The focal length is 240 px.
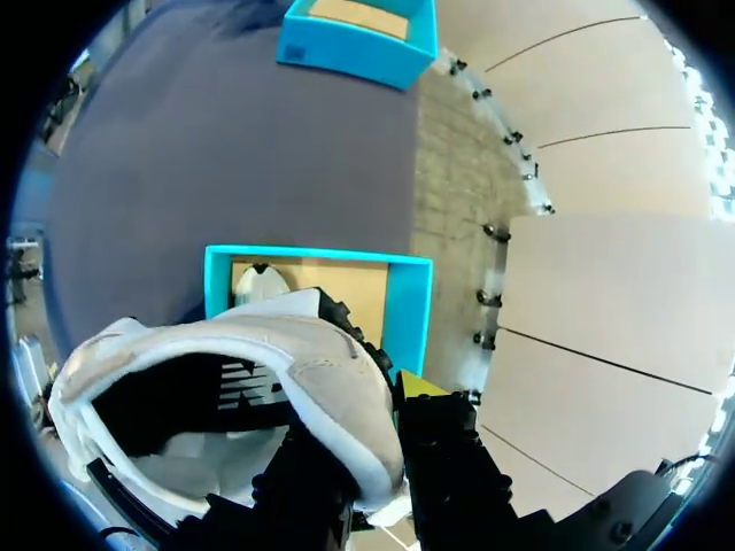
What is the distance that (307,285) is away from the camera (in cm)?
40.3

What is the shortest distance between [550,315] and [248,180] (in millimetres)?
1605

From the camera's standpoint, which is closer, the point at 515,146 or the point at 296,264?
the point at 296,264

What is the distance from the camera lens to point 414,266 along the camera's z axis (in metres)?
0.379

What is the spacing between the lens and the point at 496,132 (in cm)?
163.1

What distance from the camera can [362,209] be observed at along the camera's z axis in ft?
1.434

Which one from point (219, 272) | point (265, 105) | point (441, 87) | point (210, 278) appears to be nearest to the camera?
point (210, 278)

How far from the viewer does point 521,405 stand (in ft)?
4.328

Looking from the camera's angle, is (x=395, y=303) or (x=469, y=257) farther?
(x=469, y=257)

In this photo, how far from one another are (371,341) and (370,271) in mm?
138

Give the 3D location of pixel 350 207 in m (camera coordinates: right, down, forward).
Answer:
(-0.060, -0.138, 0.427)

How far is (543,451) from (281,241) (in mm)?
1825

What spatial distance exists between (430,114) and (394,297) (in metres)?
1.520

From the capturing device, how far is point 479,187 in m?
1.580

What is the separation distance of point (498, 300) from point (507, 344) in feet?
1.117

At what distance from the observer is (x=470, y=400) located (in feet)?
5.473

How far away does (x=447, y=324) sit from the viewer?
1.566 meters

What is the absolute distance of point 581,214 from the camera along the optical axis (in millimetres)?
1049

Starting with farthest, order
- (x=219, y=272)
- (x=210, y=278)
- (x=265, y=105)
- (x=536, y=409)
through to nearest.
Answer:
(x=536, y=409) > (x=265, y=105) > (x=219, y=272) > (x=210, y=278)

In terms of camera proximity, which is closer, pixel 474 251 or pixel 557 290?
pixel 557 290

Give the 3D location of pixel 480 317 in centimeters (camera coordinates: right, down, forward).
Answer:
(73.0, 26.3, 170.8)

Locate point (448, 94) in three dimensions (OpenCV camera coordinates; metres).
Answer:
(0.498, -1.444, 1.396)

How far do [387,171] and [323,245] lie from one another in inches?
7.73
